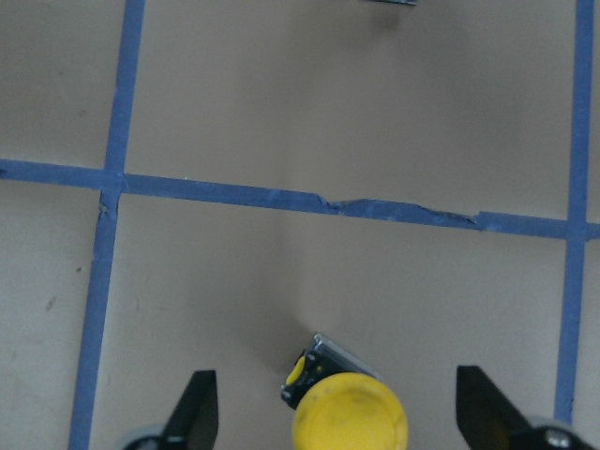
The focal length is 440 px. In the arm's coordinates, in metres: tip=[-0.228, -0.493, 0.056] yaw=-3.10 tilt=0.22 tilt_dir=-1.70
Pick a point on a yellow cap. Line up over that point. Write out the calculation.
Yellow cap: at (349, 412)
Going straight down, the gripper lands at: (334, 383)
Offset right in the image ≈ 0.002 m
Offset up in the image ≈ -0.005 m
Image right, in the arm's axes = (cos(yaw), sin(yaw)) = (cos(-3.10), sin(-3.10)) = (-0.999, -0.042)
Image up, in the arm's axes = (-sin(yaw), cos(yaw)) = (0.042, -0.999)
Move = offset right · image right + offset up · image up = 0.002 · (-0.999, -0.042) + (-0.005) · (0.042, -0.999) = (-0.002, 0.005) m
Target = tip + move = (-0.228, -0.493) + (-0.002, 0.005) = (-0.230, -0.488) m
Distance to move = √((-0.002)² + 0.005²) = 0.005 m
Lined up before the move (within 0.02 m)? 0.005 < 0.02, so yes
